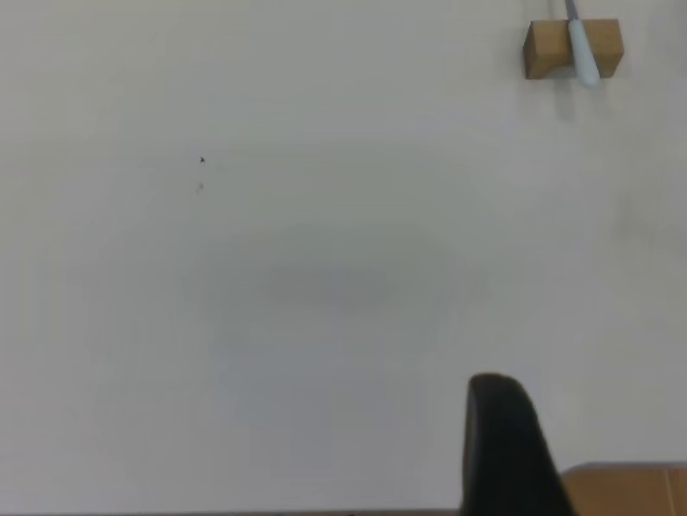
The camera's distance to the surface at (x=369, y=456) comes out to 46.3 cm.
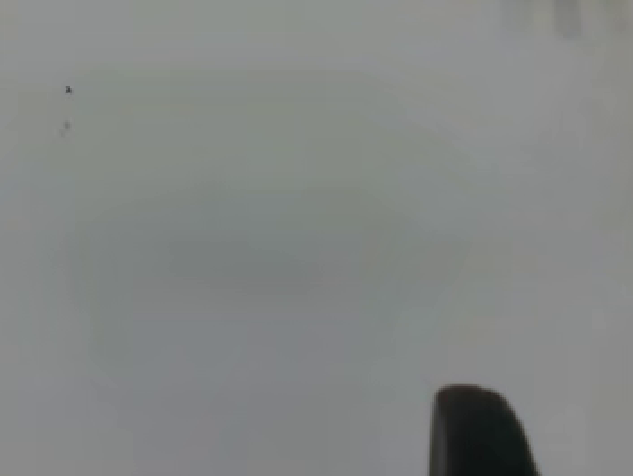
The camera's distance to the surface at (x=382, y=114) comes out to 54.4 cm.
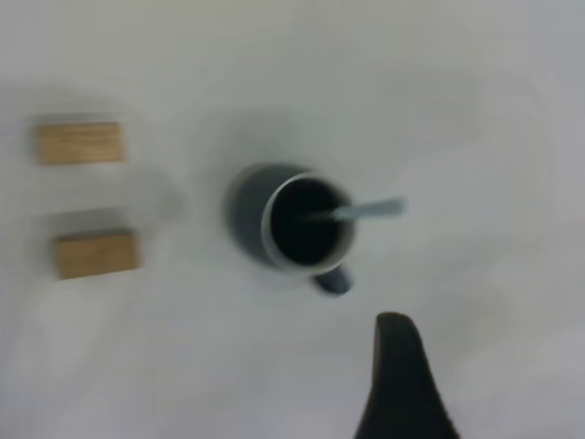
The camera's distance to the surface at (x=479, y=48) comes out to 58.9 cm.
